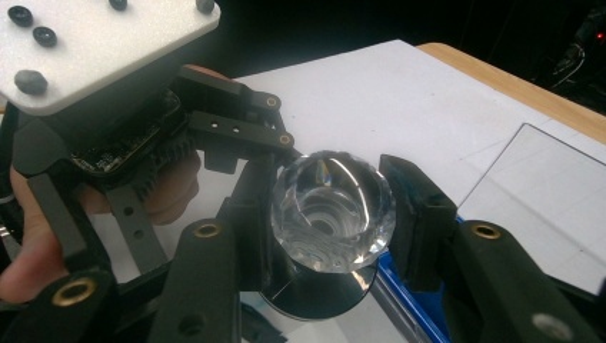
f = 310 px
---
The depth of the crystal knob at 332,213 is 3.5 inches.
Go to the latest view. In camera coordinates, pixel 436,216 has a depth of 3.0 inches.
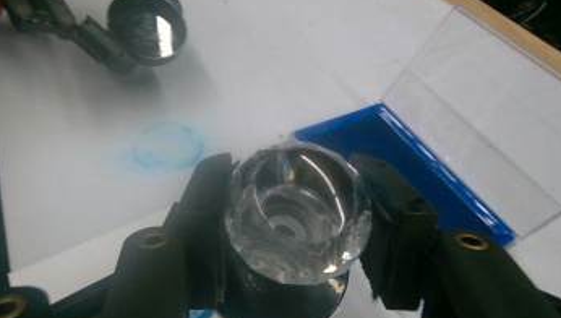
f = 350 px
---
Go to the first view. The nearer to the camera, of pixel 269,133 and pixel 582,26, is pixel 269,133.
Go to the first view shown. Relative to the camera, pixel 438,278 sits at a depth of 3.1 inches.
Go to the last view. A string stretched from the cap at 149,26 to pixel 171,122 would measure 2.7 inches.
